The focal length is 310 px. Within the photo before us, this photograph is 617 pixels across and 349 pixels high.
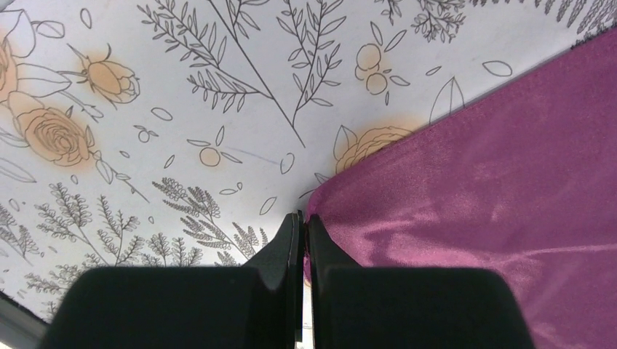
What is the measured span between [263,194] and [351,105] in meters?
0.06

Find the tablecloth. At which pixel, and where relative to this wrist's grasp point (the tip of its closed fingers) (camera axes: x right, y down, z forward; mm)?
[182, 109], offset (-49, -46, -24)

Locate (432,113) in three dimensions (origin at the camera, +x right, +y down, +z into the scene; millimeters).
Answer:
(50, -26, 126)

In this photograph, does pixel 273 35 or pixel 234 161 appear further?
pixel 234 161

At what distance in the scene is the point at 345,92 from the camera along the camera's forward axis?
122mm

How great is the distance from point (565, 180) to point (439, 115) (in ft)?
0.22

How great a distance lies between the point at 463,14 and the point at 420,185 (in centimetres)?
6.9

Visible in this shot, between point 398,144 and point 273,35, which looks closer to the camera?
point 273,35

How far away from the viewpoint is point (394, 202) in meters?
0.15

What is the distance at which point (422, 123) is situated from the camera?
0.13m

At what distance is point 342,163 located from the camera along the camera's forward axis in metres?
0.14

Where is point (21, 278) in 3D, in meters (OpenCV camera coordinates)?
(-0.163, 0.057, 0.175)

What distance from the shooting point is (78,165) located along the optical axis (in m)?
0.14

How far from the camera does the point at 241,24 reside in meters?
0.11

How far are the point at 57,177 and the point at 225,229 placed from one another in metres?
0.08

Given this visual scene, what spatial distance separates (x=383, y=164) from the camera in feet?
0.45

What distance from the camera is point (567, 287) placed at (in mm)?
174
